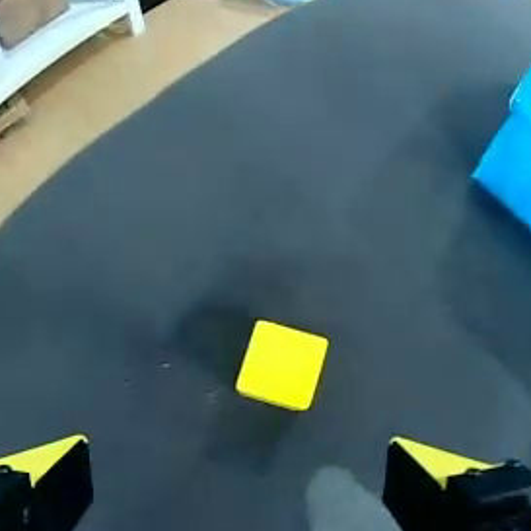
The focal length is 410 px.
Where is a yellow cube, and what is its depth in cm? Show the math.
Position in the image: (284, 358)
Edges: (246, 355), (319, 377)
Span in the image = sqrt((319 - 246)**2 + (377 - 355)**2) = 76 px
True span ~ 3.0 cm
Distance = focal length * true span / span in the image = 410 * 3.0 / 76 = 16.2 cm
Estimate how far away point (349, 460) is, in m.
0.175
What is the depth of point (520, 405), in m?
0.178
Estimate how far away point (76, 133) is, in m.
1.131
